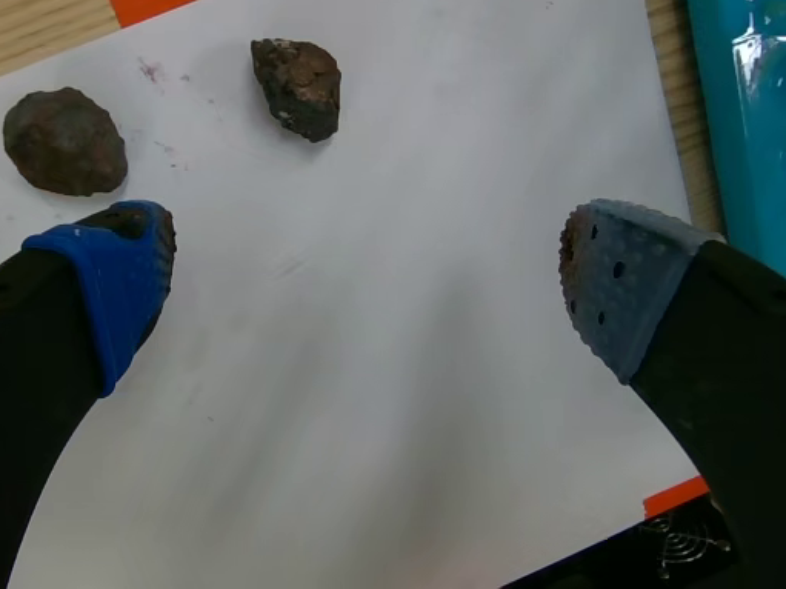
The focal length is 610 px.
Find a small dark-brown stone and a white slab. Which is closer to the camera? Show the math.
Small dark-brown stone: at (63, 143), depth: about 13.7 cm
White slab: at (365, 400), depth: about 18.4 cm
Comparison: 13.7 < 18.4
Closer to the camera: small dark-brown stone
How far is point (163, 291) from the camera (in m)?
0.12
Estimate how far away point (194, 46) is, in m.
0.16
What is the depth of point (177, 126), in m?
0.16
